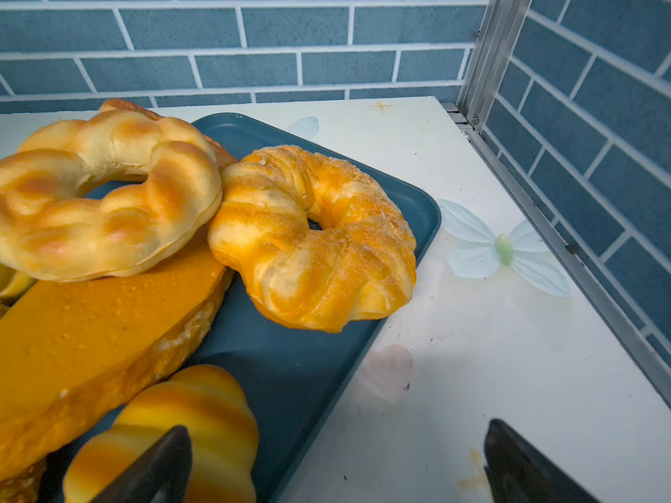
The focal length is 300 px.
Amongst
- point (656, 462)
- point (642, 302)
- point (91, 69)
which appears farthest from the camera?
point (91, 69)

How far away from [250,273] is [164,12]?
0.339 meters

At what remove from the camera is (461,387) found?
0.167 m

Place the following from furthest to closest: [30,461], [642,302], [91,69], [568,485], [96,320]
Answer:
[91,69]
[642,302]
[96,320]
[30,461]
[568,485]

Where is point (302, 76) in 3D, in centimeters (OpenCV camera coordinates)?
(-4.2, -20.7, 39.1)

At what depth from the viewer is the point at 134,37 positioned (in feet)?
1.112

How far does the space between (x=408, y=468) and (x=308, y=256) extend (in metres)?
0.108

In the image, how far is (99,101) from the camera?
14.87 inches

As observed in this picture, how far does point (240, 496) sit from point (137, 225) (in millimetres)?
108

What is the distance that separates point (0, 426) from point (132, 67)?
1.286 feet

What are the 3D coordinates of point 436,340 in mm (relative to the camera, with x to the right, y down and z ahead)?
(63, 53, 185)

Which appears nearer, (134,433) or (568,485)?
(568,485)

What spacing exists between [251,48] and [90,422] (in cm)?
38.1

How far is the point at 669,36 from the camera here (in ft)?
0.734

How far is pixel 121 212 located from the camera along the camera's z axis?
124 millimetres

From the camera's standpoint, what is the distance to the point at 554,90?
0.320 metres

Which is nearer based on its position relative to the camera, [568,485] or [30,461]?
[568,485]

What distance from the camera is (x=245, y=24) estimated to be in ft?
1.133

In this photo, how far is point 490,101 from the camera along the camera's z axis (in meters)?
0.416

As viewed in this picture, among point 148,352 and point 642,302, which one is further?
point 642,302

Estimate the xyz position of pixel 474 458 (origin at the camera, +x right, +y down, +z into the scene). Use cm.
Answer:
(6.9, 9.7, 14.5)

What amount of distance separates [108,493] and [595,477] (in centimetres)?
20.3

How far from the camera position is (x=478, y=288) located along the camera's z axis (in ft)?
0.696
